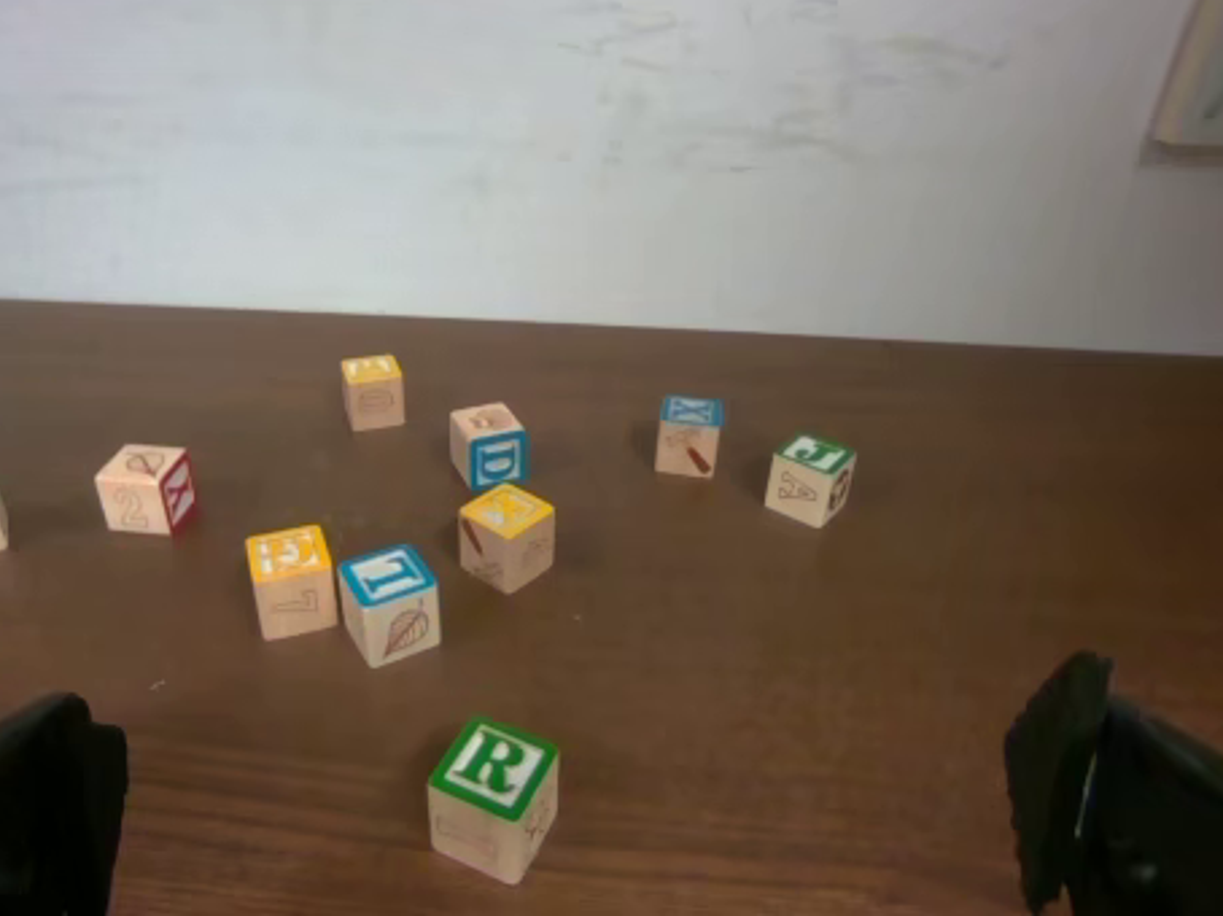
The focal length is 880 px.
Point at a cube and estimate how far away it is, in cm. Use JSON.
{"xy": [389, 588], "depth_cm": 32.8}
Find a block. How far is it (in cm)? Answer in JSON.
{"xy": [497, 777], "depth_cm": 25.6}
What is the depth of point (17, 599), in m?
0.365
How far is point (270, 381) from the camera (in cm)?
54.5
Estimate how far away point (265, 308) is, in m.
0.640
